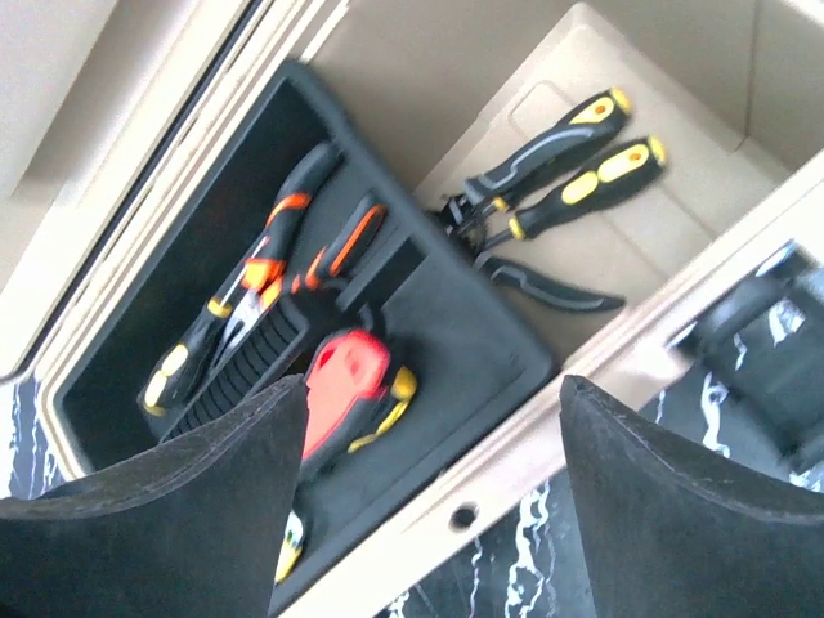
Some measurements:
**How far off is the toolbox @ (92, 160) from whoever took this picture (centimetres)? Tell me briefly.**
Estimated at 31.3 cm.

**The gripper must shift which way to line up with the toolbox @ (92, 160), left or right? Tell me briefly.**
Pretty sure it's left.

